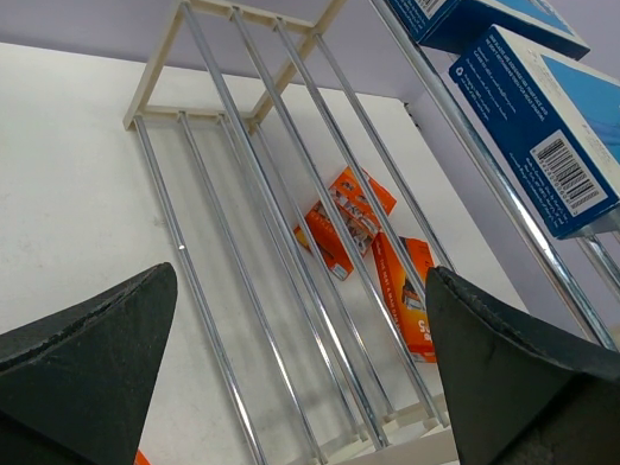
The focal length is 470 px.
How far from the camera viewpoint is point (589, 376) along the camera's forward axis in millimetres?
63

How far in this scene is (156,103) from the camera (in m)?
0.619

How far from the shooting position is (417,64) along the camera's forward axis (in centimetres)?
25.2

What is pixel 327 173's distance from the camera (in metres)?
0.737

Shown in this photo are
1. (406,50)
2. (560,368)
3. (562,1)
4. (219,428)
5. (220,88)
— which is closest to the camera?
(560,368)

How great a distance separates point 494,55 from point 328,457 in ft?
1.361

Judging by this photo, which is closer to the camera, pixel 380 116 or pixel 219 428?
pixel 219 428

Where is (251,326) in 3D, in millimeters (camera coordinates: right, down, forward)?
(-65, 104, 523)

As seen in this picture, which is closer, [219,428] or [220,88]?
[220,88]

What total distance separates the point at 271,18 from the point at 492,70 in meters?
0.350

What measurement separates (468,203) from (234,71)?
551 millimetres

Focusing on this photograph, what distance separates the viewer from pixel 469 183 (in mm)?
975

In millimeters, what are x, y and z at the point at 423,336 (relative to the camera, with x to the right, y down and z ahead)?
(152, 139, 627)

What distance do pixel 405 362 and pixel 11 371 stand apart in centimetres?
31.9

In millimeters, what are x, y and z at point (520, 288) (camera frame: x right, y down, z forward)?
(417, 111, 916)

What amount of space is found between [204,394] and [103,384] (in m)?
0.380

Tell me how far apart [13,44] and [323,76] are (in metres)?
0.492

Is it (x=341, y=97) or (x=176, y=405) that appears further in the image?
(x=341, y=97)

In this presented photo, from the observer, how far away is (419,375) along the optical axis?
358 millimetres

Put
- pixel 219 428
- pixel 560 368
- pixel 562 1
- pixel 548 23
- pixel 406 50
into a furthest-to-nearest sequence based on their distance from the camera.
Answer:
pixel 562 1 > pixel 219 428 > pixel 548 23 > pixel 406 50 > pixel 560 368

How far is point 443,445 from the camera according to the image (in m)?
0.270

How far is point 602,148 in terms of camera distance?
0.222m

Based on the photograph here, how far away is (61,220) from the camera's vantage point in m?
0.469
